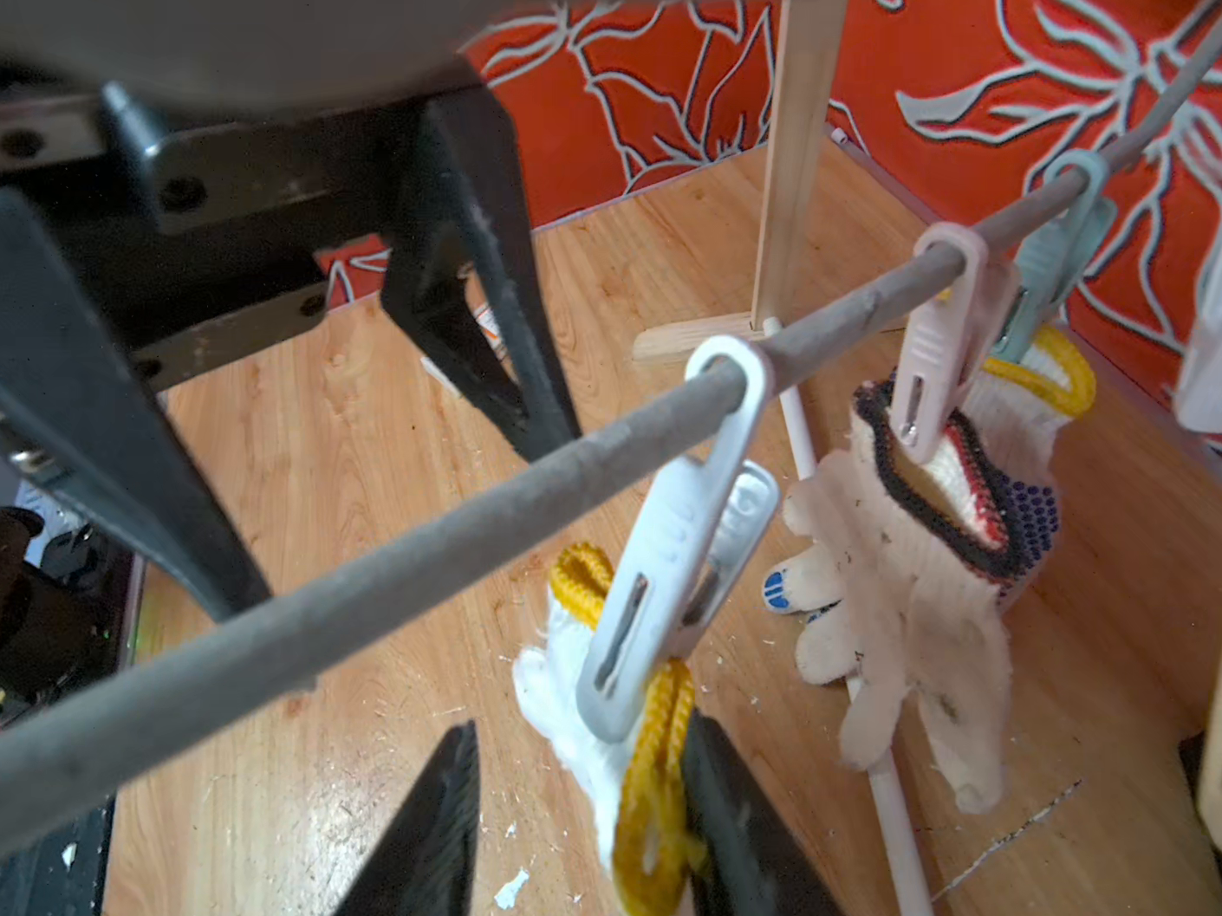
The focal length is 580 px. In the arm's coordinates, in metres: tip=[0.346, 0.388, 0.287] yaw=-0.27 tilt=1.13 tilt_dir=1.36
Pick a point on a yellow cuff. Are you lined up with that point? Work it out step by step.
Yellow cuff: at (653, 777)
Going straight down, the gripper lands at: (653, 860)
Error right in the picture ≈ 0.012 m
Error up in the picture ≈ -0.005 m (measured parallel to the ground, though from here the point appears above the landing spot)
Picture right, in the arm's axes = (cos(yaw), sin(yaw)) = (cos(-0.27), sin(-0.27)) = (0.964, -0.267)
Picture up, in the arm's axes = (-sin(yaw), cos(yaw)) = (0.267, 0.964)
Move = error right × picture right + error up × picture up = 0.012 × (0.964, -0.267) + (-0.005) × (0.267, 0.964) = (0.010, -0.008) m
Target = tip + move = (0.346, 0.388) + (0.010, -0.008) = (0.356, 0.380) m
Length of the move = √(0.010² + (-0.008)²) = 0.013 m
Lined up (within 0.02 m)? 0.013 < 0.02, so yes
